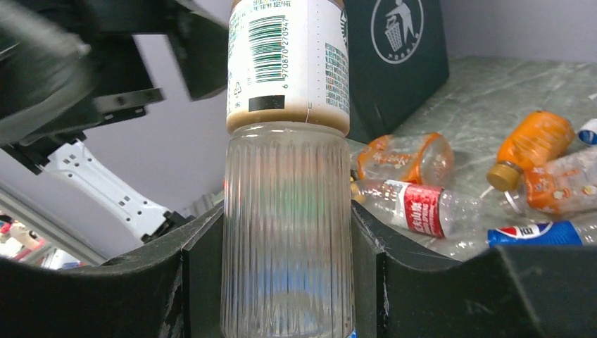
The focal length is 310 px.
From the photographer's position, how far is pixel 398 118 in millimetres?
630

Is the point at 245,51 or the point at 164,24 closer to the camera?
the point at 245,51

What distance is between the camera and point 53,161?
17.73 inches

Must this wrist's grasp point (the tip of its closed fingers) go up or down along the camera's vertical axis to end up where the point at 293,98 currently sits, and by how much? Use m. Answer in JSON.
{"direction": "up", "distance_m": 0.043}

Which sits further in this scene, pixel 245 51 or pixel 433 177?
pixel 433 177

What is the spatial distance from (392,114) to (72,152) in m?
0.561

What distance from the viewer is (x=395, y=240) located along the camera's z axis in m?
0.091

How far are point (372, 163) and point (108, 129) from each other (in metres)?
0.556

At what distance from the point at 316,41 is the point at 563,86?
600 mm

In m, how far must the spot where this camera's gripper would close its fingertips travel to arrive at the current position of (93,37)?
0.162

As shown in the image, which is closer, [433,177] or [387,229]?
[387,229]

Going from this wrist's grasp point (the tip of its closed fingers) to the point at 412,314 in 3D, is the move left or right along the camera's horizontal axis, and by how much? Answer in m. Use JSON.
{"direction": "right", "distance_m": 0.027}

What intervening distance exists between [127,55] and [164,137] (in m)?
0.550

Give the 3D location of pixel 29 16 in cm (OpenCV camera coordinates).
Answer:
(-9.6, -5.2, 10.5)

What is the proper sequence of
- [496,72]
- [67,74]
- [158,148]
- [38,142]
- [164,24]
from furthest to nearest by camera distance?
1. [158,148]
2. [496,72]
3. [38,142]
4. [164,24]
5. [67,74]

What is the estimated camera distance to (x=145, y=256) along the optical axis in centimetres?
7.8

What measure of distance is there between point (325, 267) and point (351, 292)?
1.6cm

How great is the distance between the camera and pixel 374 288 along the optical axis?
86mm

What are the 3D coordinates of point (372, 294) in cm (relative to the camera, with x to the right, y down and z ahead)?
(2.0, 3.7, 8.9)

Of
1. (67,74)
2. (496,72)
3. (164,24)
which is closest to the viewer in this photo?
(67,74)

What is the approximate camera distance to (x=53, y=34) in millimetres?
101

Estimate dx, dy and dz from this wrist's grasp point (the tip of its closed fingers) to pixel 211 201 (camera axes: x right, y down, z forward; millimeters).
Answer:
(-233, 67, 638)

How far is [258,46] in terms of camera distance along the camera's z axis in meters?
0.111

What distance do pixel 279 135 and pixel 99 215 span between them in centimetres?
76.7

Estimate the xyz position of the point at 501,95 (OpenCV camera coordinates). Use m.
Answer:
(0.372, -0.136, 0.569)

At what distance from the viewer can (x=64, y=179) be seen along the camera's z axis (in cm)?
46.1

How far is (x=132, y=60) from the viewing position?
204 mm
